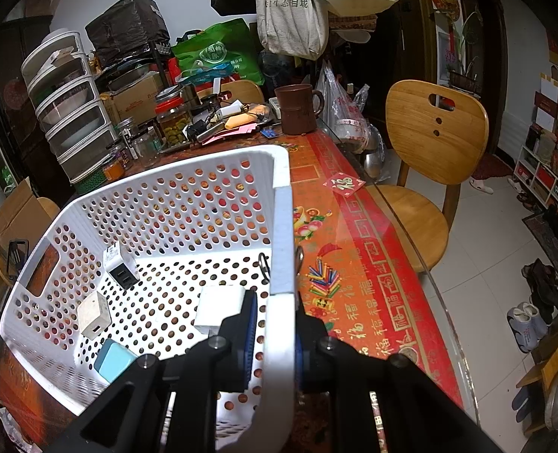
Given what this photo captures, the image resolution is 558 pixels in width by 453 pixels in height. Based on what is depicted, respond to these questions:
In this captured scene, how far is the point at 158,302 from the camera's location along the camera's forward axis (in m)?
0.230

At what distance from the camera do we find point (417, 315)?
0.605 ft

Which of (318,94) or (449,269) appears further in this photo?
(449,269)

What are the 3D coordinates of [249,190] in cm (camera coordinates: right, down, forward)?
(-2.7, -3.4, 21.5)

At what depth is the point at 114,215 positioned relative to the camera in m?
0.241

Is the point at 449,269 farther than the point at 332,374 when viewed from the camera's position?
Yes

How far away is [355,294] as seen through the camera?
21.7 centimetres

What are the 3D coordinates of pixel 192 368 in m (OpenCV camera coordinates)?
(-0.028, 0.047, 0.062)

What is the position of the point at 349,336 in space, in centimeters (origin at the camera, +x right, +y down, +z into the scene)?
(6.5, 9.9, 18.7)

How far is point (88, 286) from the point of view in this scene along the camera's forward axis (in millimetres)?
243

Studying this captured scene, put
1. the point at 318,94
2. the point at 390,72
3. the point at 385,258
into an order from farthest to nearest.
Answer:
1. the point at 390,72
2. the point at 318,94
3. the point at 385,258

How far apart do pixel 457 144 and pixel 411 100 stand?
0.230 m

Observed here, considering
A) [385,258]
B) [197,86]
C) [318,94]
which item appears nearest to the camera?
[385,258]

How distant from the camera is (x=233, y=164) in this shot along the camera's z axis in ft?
0.655

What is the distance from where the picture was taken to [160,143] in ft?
1.997

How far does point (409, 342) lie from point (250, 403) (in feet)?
0.493

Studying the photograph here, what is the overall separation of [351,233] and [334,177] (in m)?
0.132

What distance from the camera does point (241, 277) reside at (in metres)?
0.241

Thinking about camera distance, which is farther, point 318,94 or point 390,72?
point 390,72

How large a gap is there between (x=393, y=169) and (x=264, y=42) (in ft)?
2.840

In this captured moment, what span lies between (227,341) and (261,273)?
6.45 inches

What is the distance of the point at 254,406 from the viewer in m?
0.143

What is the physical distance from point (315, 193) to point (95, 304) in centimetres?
35.0
